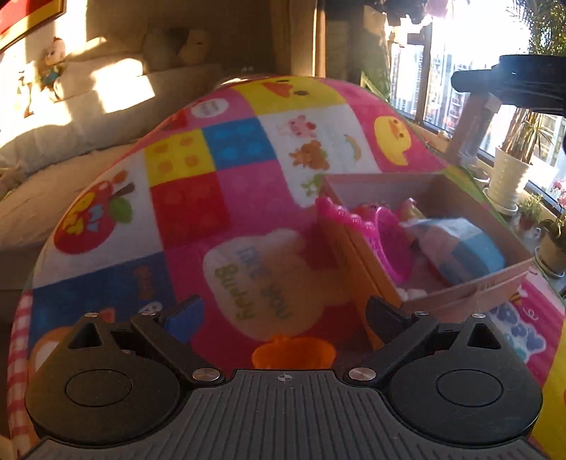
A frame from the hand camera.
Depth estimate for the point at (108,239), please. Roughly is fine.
Around 28 cm

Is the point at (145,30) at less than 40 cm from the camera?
No

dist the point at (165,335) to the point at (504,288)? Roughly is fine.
Around 29 cm

